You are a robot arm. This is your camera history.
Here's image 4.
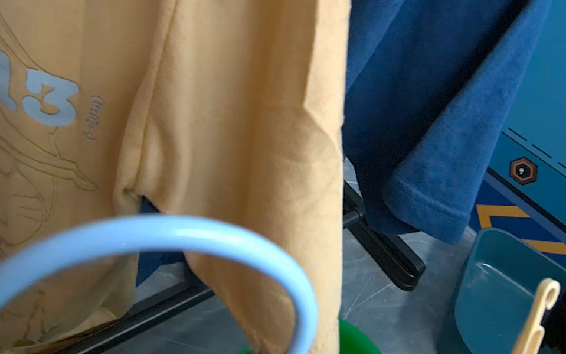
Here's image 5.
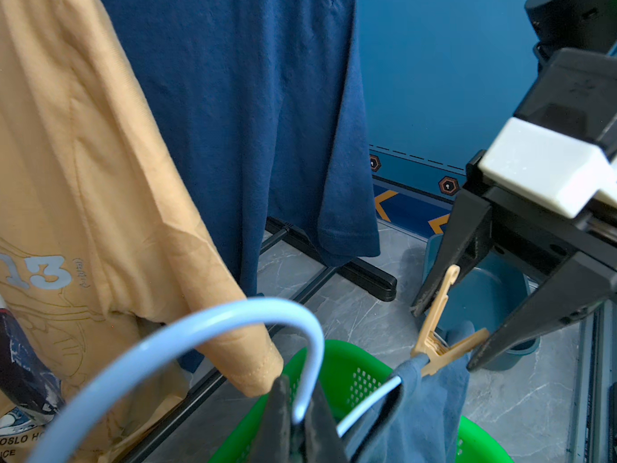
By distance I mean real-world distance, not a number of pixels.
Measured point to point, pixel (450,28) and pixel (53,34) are 653 millimeters apart.
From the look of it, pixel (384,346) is 514 millimeters from the camera.
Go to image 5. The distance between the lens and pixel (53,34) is 116 millimeters.
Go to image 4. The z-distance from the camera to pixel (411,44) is 263 millimeters.
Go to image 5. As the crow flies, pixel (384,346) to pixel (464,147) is 431 millimeters.
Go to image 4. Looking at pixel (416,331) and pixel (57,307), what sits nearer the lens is pixel (57,307).
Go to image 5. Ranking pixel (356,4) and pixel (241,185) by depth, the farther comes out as pixel (241,185).
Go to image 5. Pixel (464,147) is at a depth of 653 millimeters.
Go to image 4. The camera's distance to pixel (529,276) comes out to 626 millimeters.
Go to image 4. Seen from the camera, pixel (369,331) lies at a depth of 518 millimeters.
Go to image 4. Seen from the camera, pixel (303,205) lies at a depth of 138 millimeters.
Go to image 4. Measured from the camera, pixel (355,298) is 546 millimeters away.
